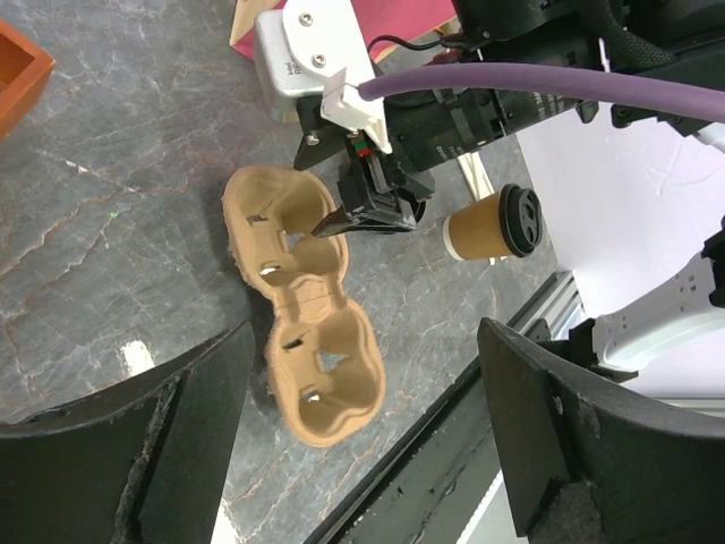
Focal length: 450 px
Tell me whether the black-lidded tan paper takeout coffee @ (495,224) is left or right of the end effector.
right
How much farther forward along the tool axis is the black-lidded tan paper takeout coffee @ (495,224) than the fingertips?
0.289 metres
